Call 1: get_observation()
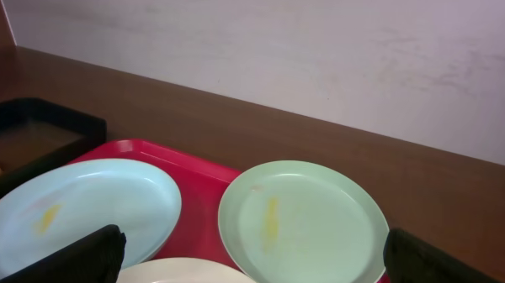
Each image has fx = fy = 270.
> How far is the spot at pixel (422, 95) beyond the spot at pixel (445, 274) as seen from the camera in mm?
441 millimetres
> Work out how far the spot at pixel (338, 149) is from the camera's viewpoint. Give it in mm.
489 millimetres
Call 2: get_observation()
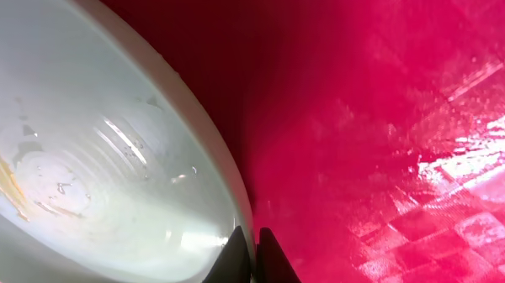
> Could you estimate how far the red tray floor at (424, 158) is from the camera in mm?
78 millimetres
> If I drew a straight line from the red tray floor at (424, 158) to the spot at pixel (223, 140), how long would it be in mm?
61 millimetres
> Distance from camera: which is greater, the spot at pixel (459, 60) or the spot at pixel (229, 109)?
The spot at pixel (229, 109)
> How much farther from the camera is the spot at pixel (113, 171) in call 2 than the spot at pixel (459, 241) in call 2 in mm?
24 millimetres
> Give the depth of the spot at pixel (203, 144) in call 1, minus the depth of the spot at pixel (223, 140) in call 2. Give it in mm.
368 millimetres
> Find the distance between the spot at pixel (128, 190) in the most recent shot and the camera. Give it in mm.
120 millimetres
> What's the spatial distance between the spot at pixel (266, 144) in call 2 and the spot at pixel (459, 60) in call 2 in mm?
55 millimetres
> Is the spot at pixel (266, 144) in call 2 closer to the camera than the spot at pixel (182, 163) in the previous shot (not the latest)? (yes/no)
Yes
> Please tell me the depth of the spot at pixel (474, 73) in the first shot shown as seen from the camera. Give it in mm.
462 millimetres
